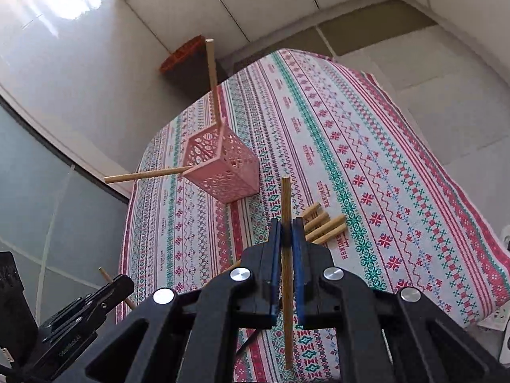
Before I pick it up, is the pink lattice holder wider than 3.2 inches? Return a boolean. Answer: True
How far away does the pink lattice holder sit from the point where this was shot? (in inches) Answer: 12.5 inches.
